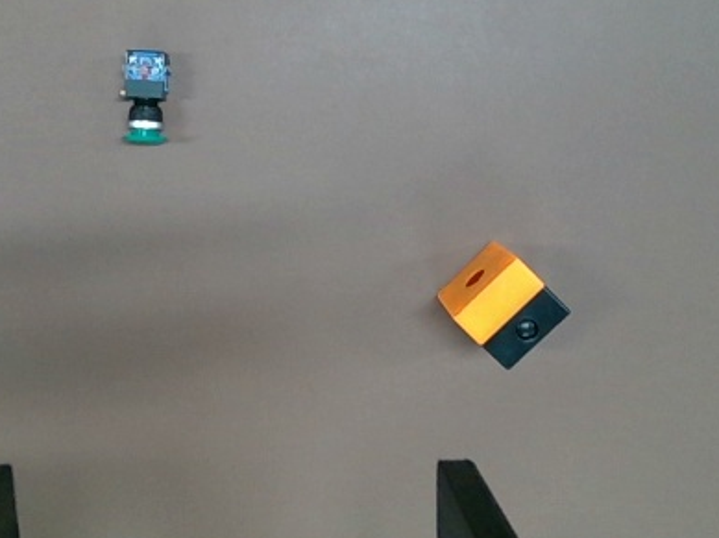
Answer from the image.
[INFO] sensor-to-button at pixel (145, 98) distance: 60 cm
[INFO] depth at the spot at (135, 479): 70 cm
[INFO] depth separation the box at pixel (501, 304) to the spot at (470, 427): 11 cm
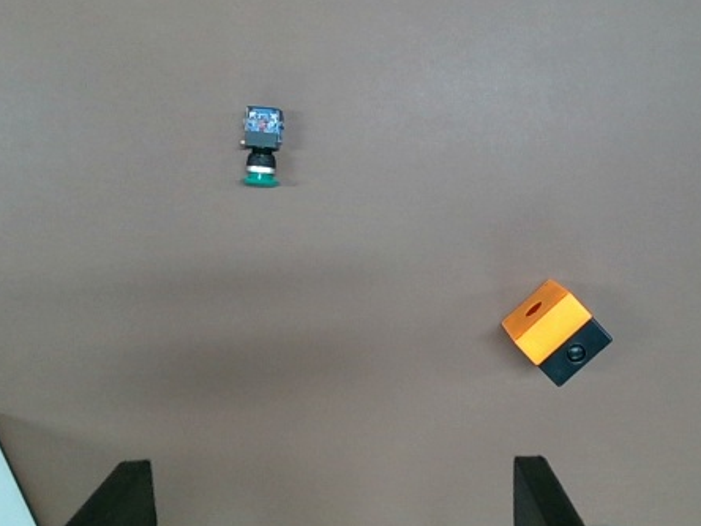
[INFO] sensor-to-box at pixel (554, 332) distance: 59 cm
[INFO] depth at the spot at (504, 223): 65 cm
